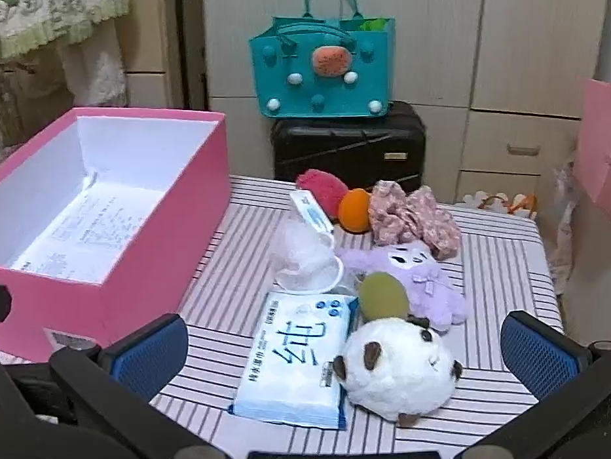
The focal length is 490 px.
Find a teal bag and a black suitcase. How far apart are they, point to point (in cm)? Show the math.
Teal bag: at (311, 67), depth ≈ 99.7 cm
Black suitcase: at (366, 151), depth ≈ 105.7 cm
Gap in the image plane ≈ 20.7 cm
Depth gap = 105.7 − 99.7 = 6.0 cm
Total distance = √(gap in the image plane² + depth gap²) = √(20.7² + 6.0²) = 21.6 cm
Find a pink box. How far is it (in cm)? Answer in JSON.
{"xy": [96, 224], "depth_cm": 49.7}
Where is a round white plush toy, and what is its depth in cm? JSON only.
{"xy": [395, 366], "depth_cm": 29.5}
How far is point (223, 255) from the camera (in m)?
0.477
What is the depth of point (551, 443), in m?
0.062
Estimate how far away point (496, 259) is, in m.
0.489
